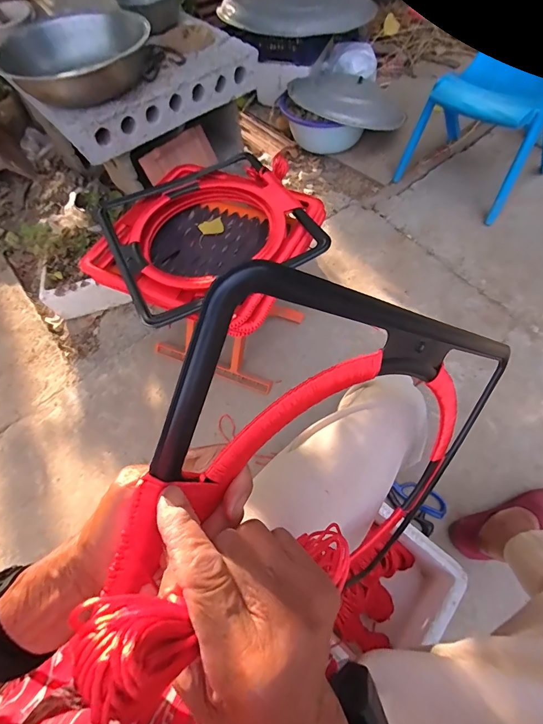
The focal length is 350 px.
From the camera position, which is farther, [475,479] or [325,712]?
[475,479]

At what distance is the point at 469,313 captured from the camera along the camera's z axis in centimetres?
92.9

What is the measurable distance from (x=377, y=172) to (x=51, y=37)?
0.99m

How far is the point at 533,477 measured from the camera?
71.5cm

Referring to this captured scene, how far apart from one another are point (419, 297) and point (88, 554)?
947 mm

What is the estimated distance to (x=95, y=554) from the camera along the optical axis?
0.690 feet

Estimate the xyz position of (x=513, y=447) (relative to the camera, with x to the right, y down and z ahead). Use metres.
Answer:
(0.517, 0.183, 0.743)

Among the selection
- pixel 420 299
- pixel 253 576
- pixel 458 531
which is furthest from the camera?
pixel 420 299

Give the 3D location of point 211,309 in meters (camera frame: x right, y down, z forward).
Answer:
(-0.027, -0.024, 0.162)

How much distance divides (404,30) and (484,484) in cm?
209.9

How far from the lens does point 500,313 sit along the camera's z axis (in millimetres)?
918

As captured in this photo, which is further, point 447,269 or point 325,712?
point 447,269

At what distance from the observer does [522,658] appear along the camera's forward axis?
295 millimetres

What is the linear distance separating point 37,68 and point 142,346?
63.3 centimetres

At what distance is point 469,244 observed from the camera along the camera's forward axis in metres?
1.03

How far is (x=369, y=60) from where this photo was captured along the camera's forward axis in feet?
4.43

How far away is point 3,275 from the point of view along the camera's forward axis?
1.09m

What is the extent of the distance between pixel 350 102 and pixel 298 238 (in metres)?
0.91

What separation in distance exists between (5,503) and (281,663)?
87.9cm

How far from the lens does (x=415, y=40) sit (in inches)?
64.85

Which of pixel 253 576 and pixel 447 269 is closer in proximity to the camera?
pixel 253 576

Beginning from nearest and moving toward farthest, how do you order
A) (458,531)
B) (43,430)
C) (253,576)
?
(253,576) → (458,531) → (43,430)

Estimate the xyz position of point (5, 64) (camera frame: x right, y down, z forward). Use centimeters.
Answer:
(-53.6, -60.1, 71.9)
